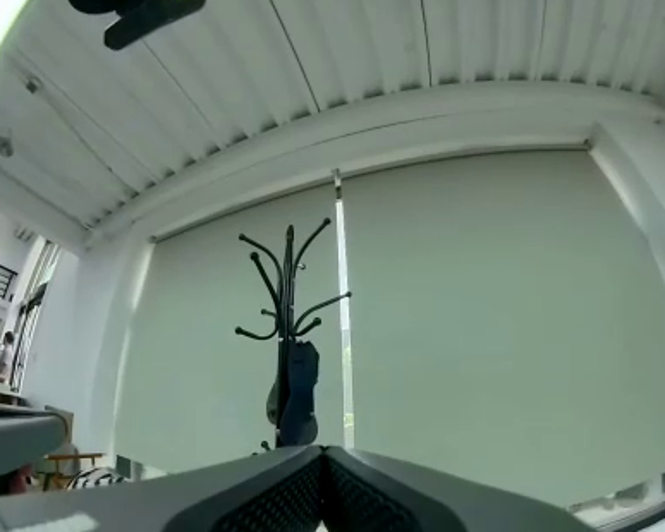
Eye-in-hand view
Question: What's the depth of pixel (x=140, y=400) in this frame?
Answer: Around 1.31 metres

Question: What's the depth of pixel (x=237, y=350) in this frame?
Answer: Around 1.27 metres

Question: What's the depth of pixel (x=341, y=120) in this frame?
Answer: Around 1.53 metres

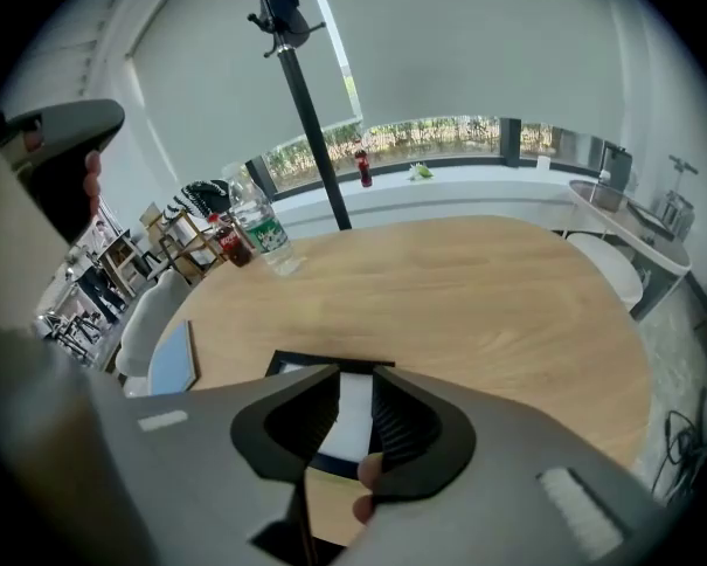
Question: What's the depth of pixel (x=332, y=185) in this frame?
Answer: Around 0.53 metres

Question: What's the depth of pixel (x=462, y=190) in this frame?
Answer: Around 0.69 metres

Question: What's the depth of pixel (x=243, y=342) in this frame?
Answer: Around 0.25 metres

